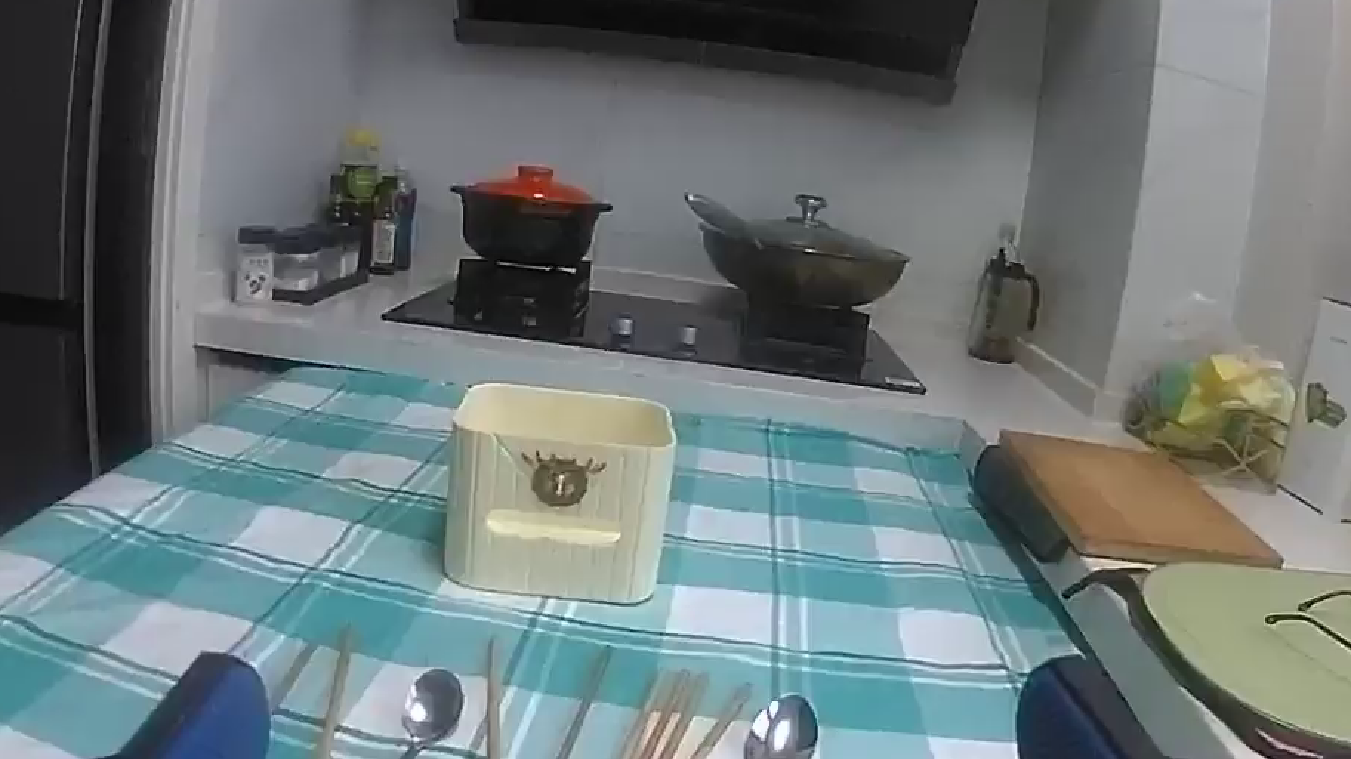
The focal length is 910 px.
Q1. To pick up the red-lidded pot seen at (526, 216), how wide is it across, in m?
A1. 0.20 metres

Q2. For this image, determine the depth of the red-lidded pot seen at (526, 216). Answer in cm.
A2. 128 centimetres

